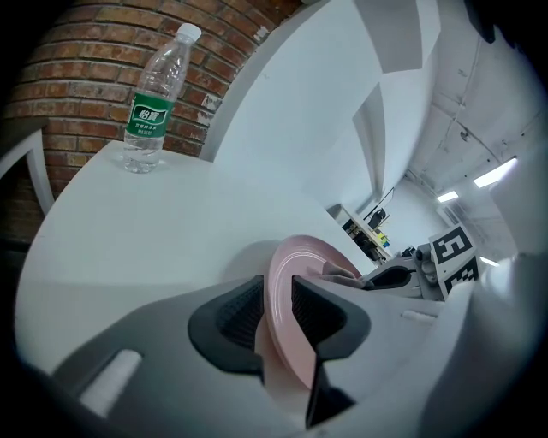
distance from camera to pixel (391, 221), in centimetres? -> 308.4 cm
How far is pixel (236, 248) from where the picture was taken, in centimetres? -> 16.9 cm
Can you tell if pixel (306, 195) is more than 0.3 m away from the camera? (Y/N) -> Y
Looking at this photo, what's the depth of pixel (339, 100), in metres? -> 0.350 m
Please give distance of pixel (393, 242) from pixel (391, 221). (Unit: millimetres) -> 618 mm
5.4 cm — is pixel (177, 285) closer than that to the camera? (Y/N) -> N
